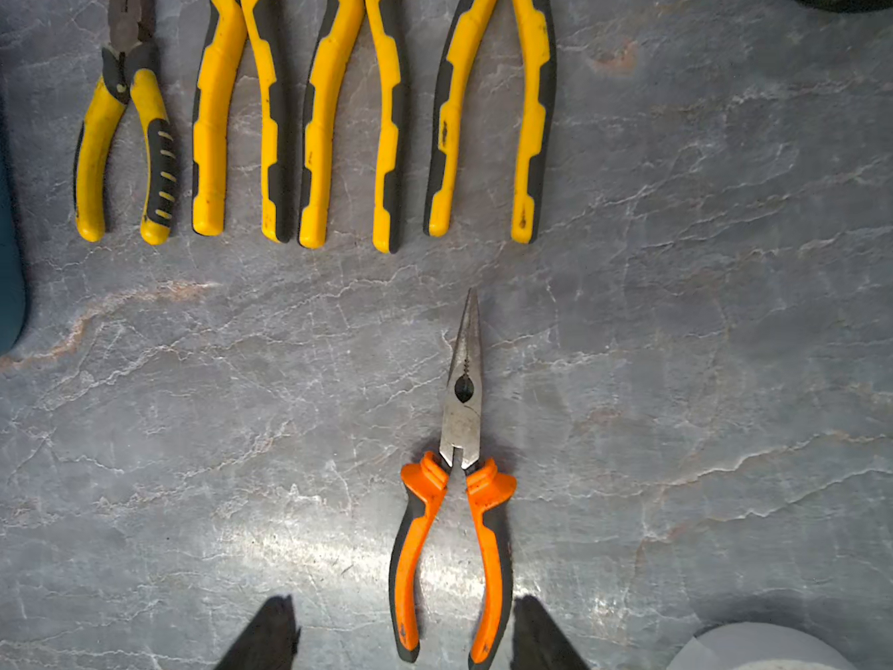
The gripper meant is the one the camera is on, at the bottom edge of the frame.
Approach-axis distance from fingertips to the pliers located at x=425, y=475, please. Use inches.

4.0

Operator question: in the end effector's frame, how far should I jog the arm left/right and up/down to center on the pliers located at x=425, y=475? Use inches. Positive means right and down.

[0.5, 1.7]

